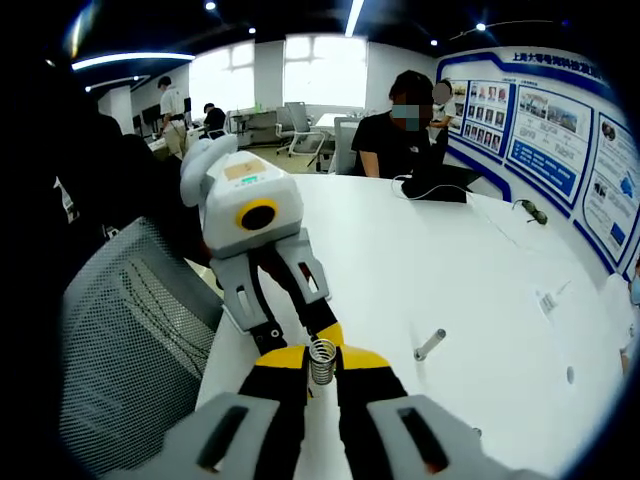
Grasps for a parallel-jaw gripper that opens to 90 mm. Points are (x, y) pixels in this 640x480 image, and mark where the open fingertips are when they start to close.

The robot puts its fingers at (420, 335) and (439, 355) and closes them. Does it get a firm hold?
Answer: Yes

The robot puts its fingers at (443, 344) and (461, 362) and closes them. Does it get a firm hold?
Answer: No

